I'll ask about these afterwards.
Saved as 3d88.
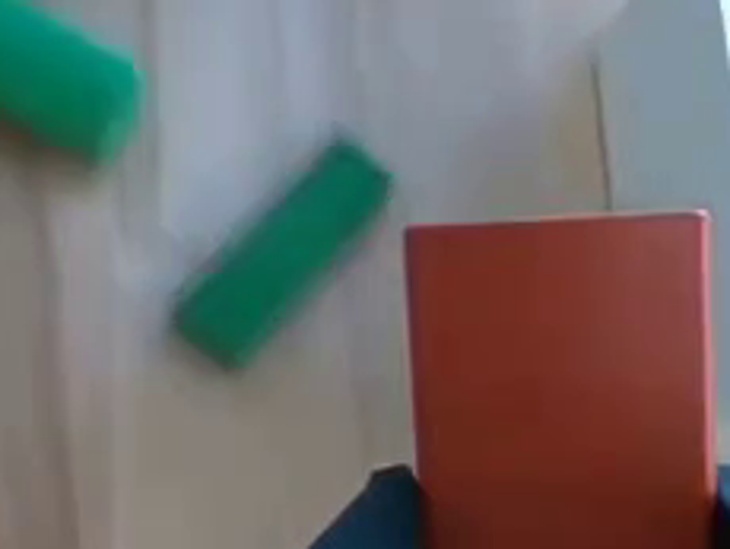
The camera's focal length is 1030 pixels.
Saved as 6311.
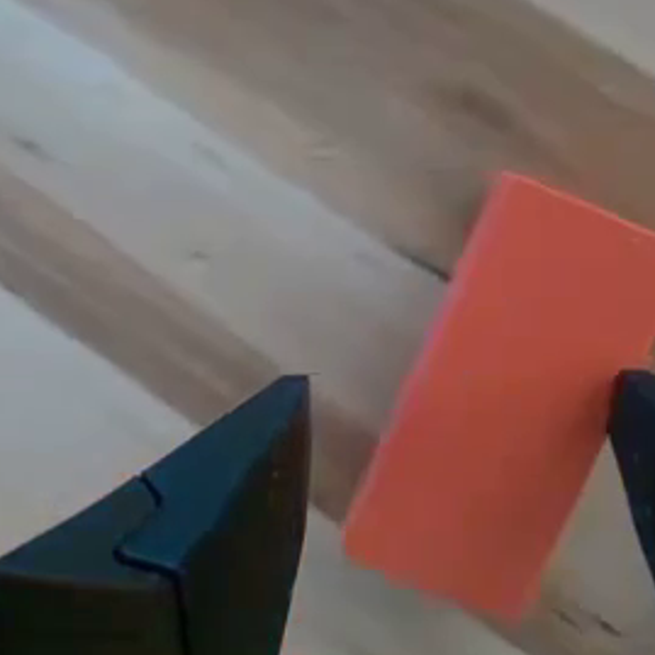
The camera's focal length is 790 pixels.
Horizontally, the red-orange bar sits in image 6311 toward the right.
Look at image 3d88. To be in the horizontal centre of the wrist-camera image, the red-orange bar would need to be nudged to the left.
